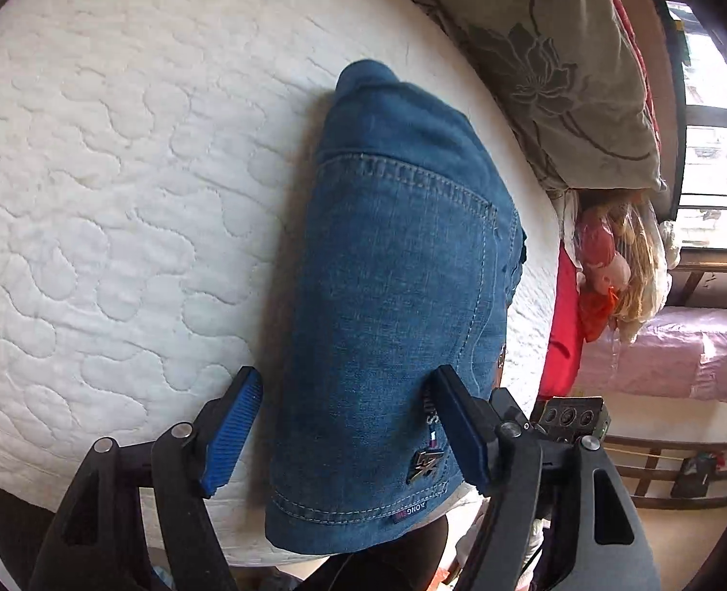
Using depth, how far is the spot at (181, 179) from the spot at (445, 277)?
[a] 18.3 cm
[b] 30.2 cm
[c] 11.0 cm
[c]
Using depth, how far is the spot at (292, 504) from the spot at (516, 350)?
[a] 34.0 cm
[b] 65.3 cm
[c] 9.2 cm
[d] 17.7 cm
[a]
Using depth, how far is the spot at (583, 321) from the spot at (341, 35)?
[a] 57.6 cm
[b] 110.1 cm
[b]
How much deeper does the spot at (516, 350) sit in the image than the spot at (341, 35)?
[a] 21.6 cm
[b] 13.6 cm
[a]
checking depth order, the spot at (583, 321) or the spot at (385, 383) nearer the camera?
[a] the spot at (385, 383)
[b] the spot at (583, 321)
[a]
Compute the depth of the spot at (181, 179) in camera coordinates.
[a] 4.2 cm
[b] 9.1 cm
[b]
Distance of the spot at (445, 277) from the lens?
[a] 34.0 cm
[b] 23.7 cm
[c] 11.5 cm
[d] 16.5 cm
[c]
